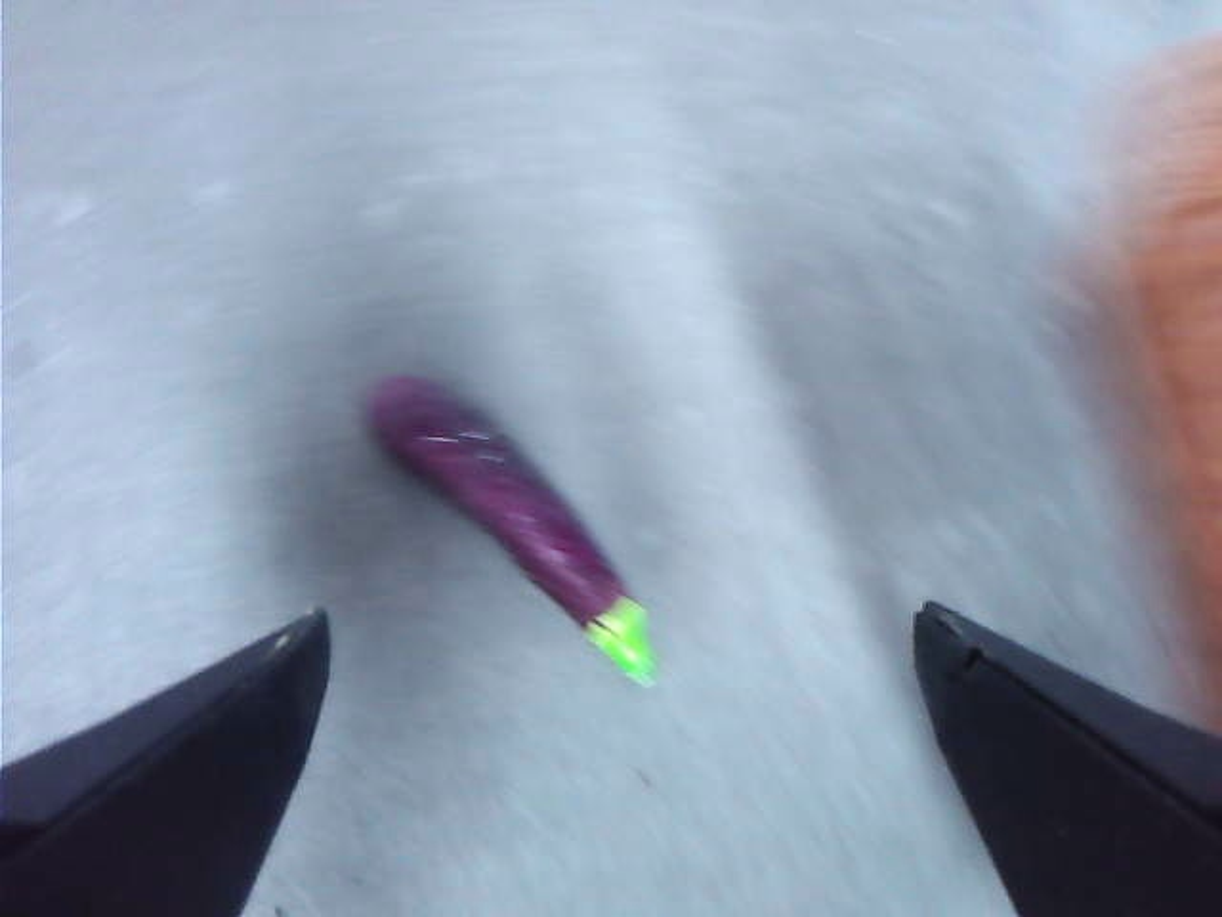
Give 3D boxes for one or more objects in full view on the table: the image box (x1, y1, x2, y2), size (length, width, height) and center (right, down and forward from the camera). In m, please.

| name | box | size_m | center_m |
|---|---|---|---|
| purple toy eggplant | [369, 376, 655, 684] | [0.172, 0.037, 0.039] | [-0.040, 0.029, 0.386] |

